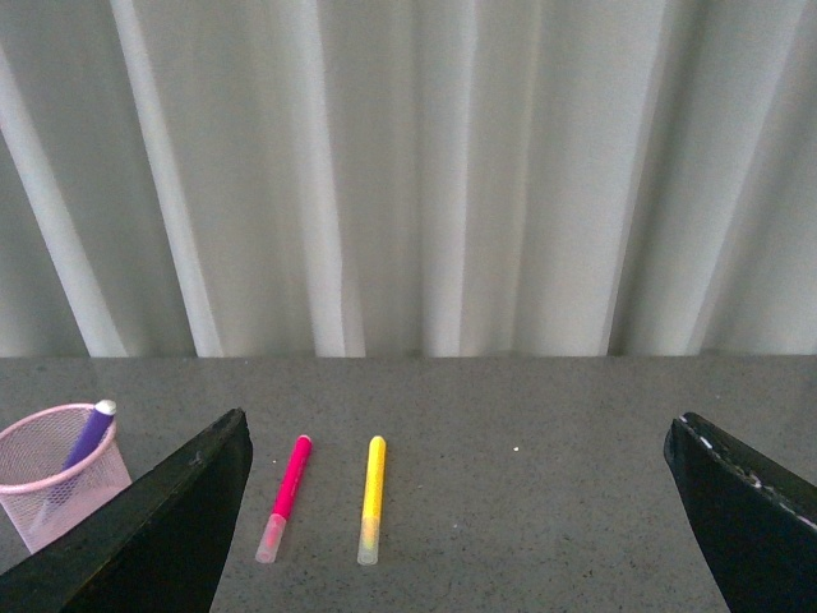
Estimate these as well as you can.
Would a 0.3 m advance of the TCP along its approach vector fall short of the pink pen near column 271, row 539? no
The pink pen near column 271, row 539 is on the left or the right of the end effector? left
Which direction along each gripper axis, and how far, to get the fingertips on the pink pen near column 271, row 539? left 0.119 m, down 0.292 m and forward 0.184 m
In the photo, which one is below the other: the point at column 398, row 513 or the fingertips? the point at column 398, row 513
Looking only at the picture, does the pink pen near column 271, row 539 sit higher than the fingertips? no
